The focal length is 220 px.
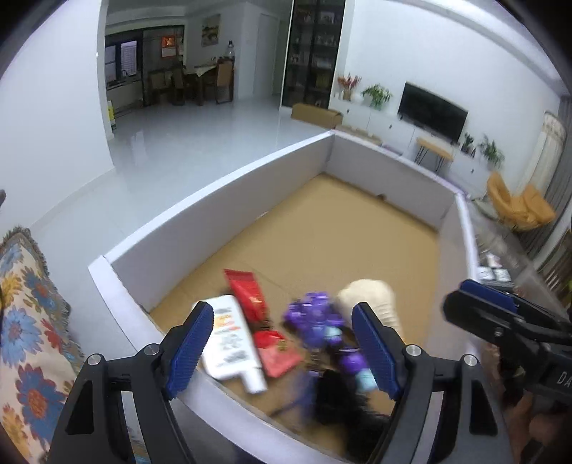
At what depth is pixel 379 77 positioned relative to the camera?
1.975 metres

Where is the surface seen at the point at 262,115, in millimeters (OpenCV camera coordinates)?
(-244, -1820, 2641)

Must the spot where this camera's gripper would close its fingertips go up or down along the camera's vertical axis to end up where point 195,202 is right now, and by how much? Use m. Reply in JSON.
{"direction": "up", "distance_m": 0.080}

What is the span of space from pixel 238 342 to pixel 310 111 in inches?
114.59

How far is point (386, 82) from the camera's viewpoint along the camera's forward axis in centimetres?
195.9

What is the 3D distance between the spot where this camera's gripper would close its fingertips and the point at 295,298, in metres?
0.119

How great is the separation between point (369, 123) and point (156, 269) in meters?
2.953

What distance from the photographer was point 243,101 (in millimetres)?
3313

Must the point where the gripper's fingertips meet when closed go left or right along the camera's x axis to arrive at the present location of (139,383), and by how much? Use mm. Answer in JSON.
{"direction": "left", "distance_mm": 45}

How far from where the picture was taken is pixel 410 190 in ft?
1.240

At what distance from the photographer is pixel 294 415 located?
0.509ft

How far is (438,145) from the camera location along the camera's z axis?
1.905 metres

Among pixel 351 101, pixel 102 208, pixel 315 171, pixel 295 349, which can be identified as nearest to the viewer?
pixel 295 349

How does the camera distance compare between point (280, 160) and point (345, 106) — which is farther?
point (345, 106)

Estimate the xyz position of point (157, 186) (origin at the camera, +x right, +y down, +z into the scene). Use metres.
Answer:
(-0.842, -0.414, 1.295)

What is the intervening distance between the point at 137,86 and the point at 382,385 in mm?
5025

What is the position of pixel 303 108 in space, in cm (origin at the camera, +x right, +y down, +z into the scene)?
(29.8, -180.5, 243.6)

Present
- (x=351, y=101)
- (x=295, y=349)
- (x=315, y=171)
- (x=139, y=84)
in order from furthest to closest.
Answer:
1. (x=139, y=84)
2. (x=351, y=101)
3. (x=315, y=171)
4. (x=295, y=349)

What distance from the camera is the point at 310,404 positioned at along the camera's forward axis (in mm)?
163

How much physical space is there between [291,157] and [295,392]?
308 mm

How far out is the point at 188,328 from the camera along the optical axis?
0.271 ft

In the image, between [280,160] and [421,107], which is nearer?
[280,160]

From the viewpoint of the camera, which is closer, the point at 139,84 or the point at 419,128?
the point at 419,128

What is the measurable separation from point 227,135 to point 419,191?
2.102 meters

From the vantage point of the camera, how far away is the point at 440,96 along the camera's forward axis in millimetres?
1639

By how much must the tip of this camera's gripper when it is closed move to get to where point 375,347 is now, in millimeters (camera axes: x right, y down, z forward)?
(38, 5, -54)

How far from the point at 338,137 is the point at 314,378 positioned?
42.9 centimetres
